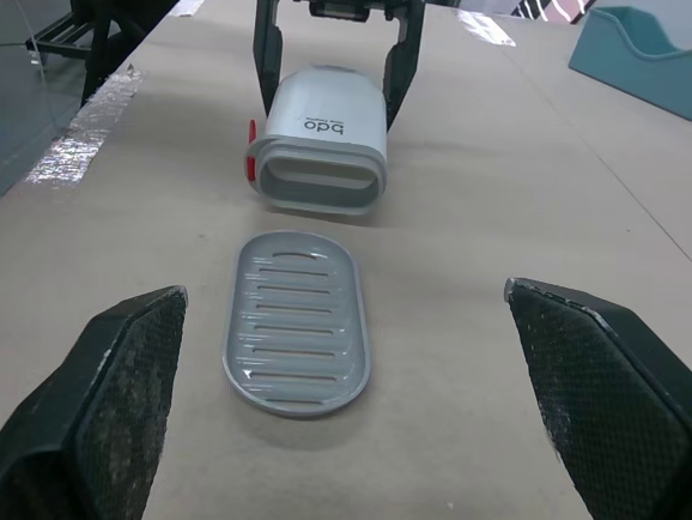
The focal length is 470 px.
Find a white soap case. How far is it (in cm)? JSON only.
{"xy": [323, 155], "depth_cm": 22.6}
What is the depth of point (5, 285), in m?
0.188
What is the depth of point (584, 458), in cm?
7.3
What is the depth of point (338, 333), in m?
0.189
